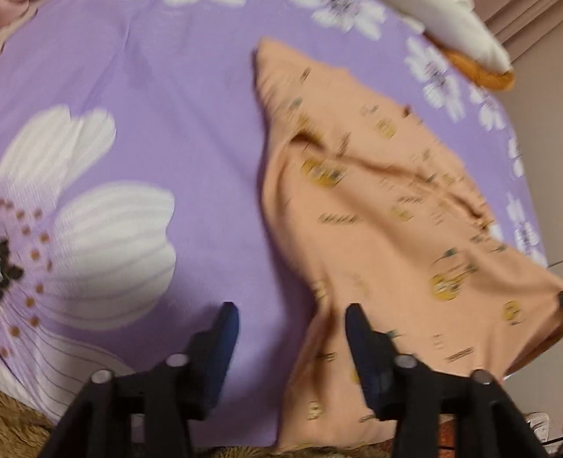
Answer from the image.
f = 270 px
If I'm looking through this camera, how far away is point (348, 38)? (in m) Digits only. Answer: 0.391
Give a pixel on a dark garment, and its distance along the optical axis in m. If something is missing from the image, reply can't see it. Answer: can't see it
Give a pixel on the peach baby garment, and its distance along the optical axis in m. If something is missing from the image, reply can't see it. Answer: (382, 202), 0.210 m
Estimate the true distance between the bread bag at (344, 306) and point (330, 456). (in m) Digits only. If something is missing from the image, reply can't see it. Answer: can't see it
